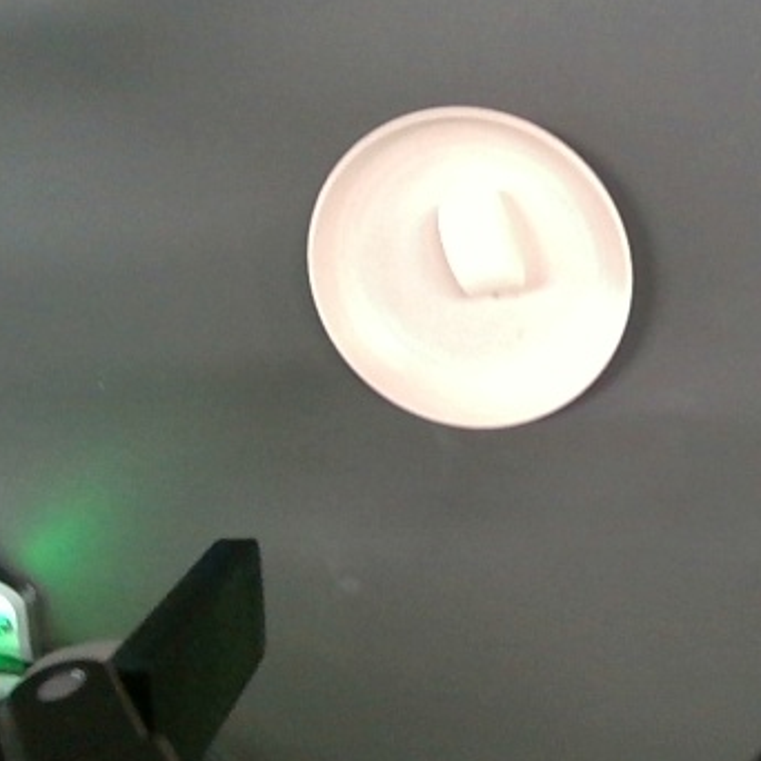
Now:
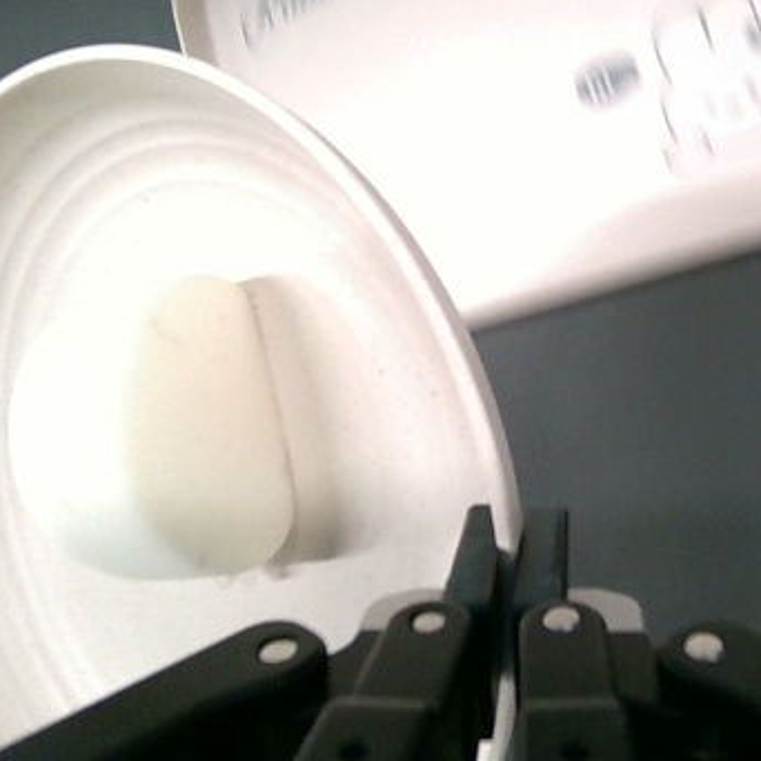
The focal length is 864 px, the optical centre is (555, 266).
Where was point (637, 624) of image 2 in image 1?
on the gripper
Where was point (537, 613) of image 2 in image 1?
on the gripper
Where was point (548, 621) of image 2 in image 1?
on the gripper
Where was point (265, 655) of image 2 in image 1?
on the gripper
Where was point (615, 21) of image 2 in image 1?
out of view
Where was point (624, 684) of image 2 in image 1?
on the gripper
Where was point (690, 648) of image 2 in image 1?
on the gripper
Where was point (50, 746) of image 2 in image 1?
on the gripper
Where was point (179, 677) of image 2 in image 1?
on the gripper
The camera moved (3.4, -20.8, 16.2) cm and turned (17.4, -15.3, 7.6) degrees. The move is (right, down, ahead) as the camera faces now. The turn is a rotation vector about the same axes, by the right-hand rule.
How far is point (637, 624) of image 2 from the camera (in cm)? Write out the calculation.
In image 1: it moves with the camera, so can't triangulate
Estimated depth ~ 13.2 cm
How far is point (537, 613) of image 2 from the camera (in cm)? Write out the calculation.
In image 1: it moves with the camera, so can't triangulate
Estimated depth ~ 12.1 cm
